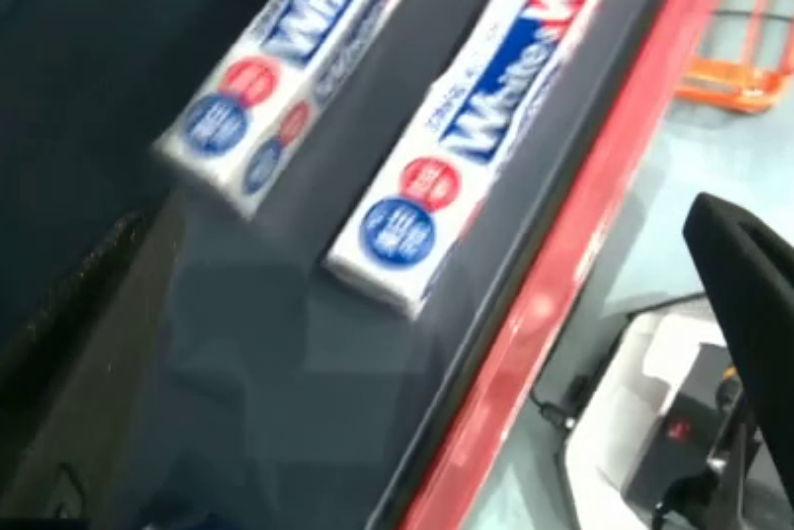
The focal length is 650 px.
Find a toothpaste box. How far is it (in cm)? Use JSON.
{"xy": [411, 218], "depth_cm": 25.2}
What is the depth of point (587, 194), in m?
0.29
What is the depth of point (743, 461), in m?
0.38
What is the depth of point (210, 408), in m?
0.28
